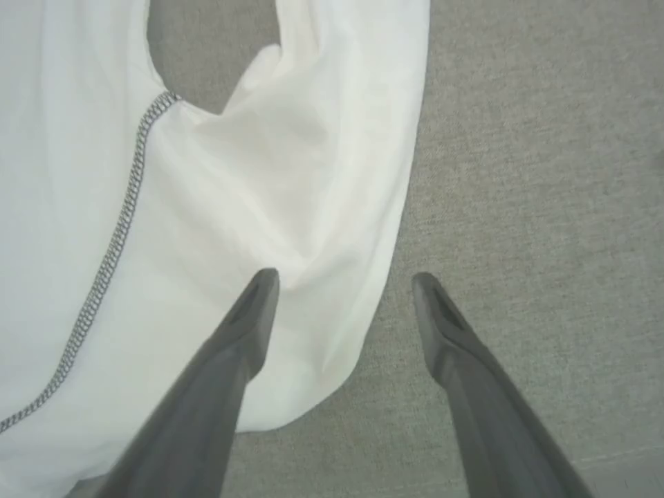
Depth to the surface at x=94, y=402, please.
14.2 centimetres
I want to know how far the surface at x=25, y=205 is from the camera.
15.8 centimetres
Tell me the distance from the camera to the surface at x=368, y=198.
13.1 centimetres
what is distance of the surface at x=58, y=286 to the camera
15.0 centimetres
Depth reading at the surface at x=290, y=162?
13.4 centimetres
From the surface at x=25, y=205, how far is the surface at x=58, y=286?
4.5 centimetres
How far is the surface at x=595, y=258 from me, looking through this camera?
12.6 centimetres
